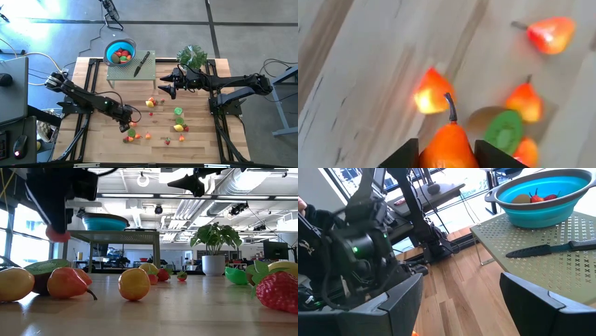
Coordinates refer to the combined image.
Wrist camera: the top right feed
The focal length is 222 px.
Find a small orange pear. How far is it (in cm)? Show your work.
Position in the image: (524, 100)
Opposite edges: (515, 89), (542, 115)
Size in the image = √((542 − 515)² + (115 − 89)²) = 37 px
Physical size ≈ 3.1 cm
Distance from the camera = focal length × physical size ÷ size in the image = 222 × 3.1 ÷ 37 = 18.6 cm
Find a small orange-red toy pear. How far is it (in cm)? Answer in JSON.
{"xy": [449, 165], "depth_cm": 8.7}
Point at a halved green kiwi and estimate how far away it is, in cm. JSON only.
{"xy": [503, 129], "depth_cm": 16.9}
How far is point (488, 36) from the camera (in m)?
0.195
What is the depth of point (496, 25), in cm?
19.7
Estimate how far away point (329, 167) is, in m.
0.167
